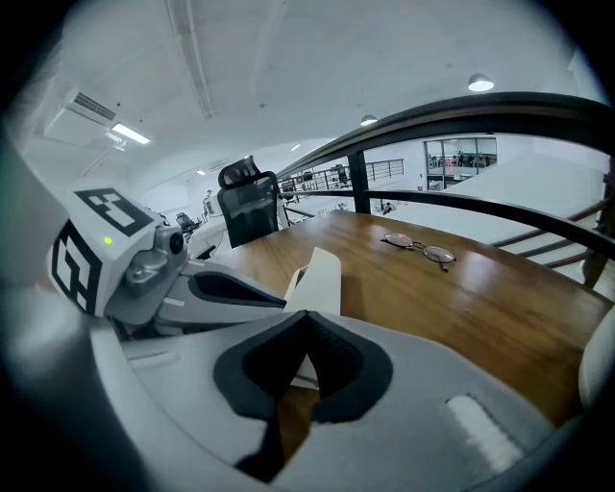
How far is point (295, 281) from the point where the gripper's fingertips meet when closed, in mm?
112

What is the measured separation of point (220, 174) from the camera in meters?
0.912

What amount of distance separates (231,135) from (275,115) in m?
1.250

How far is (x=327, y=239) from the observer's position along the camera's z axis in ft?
1.179

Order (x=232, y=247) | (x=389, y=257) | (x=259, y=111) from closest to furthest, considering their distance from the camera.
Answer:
(x=389, y=257)
(x=232, y=247)
(x=259, y=111)

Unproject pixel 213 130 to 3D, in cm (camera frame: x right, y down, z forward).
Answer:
(-237.7, -288.3, 278.3)

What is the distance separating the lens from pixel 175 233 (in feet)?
0.310

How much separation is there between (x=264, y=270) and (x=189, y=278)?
0.209 metres

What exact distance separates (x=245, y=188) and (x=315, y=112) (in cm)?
398.1

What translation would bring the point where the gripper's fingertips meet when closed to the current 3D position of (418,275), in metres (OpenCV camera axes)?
(0.168, -0.006, 0.071)

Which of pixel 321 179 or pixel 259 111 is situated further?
pixel 321 179

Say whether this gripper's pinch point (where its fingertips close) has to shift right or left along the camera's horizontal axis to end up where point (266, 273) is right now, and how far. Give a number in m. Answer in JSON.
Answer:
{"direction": "left", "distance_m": 0.076}

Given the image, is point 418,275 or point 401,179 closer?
point 418,275

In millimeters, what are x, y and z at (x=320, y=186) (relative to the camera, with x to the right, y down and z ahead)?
(486, -2013, 5016)

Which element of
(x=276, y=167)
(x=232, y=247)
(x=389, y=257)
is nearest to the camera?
(x=389, y=257)

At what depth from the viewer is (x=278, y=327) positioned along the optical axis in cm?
7.8

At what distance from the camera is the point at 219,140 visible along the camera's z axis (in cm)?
301.3

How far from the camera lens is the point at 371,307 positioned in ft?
0.522

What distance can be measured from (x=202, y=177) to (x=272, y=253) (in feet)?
18.224

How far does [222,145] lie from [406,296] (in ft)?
15.192

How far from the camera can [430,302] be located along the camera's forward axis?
13.6cm

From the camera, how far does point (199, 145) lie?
288.4 centimetres

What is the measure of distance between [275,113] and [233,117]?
1082 millimetres

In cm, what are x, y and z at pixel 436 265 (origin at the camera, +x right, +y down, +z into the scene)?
(19.9, 3.5, 17.9)

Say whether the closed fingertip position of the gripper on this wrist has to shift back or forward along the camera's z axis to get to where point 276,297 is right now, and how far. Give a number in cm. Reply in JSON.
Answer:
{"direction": "forward", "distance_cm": 2.0}

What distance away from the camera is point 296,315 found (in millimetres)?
94

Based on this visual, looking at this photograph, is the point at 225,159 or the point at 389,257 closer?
the point at 389,257
